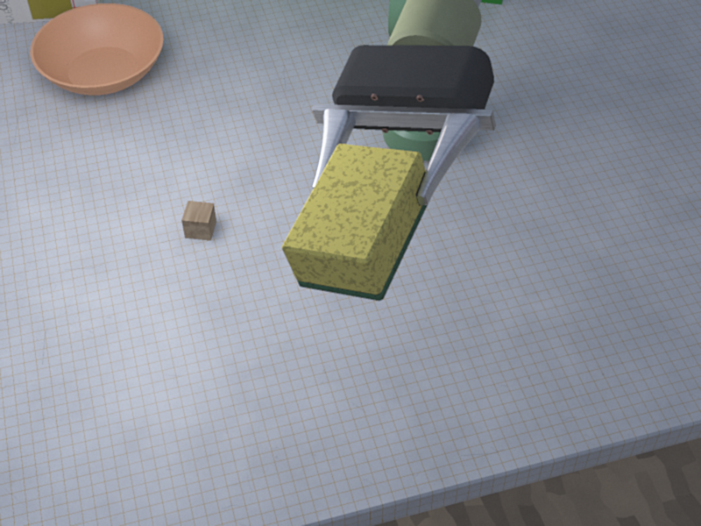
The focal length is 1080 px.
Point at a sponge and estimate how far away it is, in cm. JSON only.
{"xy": [357, 222], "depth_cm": 68.0}
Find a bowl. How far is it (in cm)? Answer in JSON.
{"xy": [97, 48], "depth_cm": 119.0}
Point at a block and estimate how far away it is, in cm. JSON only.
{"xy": [199, 220], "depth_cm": 99.9}
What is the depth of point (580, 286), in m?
0.98
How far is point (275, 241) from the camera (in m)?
1.01
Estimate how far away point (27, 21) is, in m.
1.23
